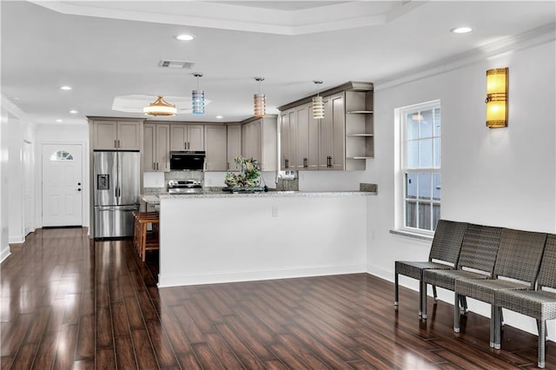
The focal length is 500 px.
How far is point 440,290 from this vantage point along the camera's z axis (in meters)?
5.18

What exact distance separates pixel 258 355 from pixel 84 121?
338 inches

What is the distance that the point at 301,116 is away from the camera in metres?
7.64

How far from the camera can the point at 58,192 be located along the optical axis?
38.9 feet

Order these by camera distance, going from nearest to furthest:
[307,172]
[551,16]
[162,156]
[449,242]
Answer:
[551,16]
[449,242]
[307,172]
[162,156]

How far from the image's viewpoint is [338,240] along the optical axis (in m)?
6.50

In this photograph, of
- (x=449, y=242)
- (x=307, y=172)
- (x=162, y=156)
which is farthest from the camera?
(x=162, y=156)

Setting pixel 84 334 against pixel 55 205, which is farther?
pixel 55 205

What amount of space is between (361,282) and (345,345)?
223 cm

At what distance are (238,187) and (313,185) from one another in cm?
140

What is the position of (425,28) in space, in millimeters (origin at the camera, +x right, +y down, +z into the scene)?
(1153, -1228, 3947)

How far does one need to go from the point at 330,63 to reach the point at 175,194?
2.29m

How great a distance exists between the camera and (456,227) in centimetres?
477

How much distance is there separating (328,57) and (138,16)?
6.40 feet

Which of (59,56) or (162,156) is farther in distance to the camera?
(162,156)

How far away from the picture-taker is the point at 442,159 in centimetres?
520

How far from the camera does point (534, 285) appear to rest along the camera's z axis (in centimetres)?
380

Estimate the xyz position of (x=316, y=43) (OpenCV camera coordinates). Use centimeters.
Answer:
(34, -124, 443)

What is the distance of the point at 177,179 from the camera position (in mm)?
10930

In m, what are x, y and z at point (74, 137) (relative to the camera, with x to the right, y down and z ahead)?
(-4.78, -1.11, 11.84)

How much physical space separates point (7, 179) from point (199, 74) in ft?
14.0

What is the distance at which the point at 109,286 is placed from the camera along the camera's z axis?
5.72 m

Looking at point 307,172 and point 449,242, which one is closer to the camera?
point 449,242
